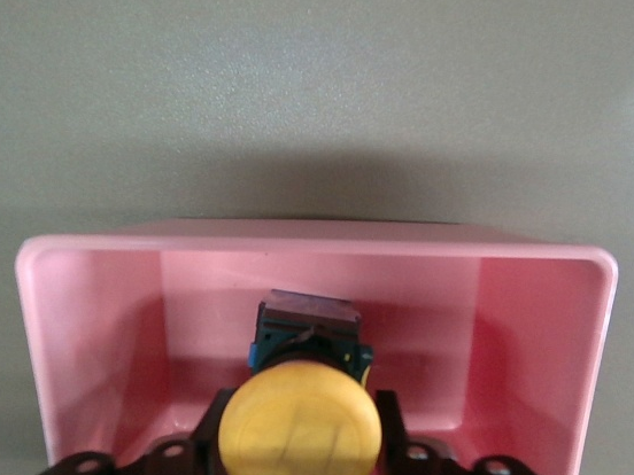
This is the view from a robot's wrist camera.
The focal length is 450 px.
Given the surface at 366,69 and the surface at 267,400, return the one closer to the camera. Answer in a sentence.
Measured from the camera, the closer of the surface at 366,69 and the surface at 267,400 is the surface at 267,400.
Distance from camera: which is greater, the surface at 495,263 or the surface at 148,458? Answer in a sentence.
Of the surface at 495,263 and the surface at 148,458, the one with the larger depth is the surface at 495,263.
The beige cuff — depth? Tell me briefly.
I can't find the beige cuff in this picture.
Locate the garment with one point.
I can't see the garment here.
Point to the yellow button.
299,436
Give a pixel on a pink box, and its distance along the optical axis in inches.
95,320, 5.1 in
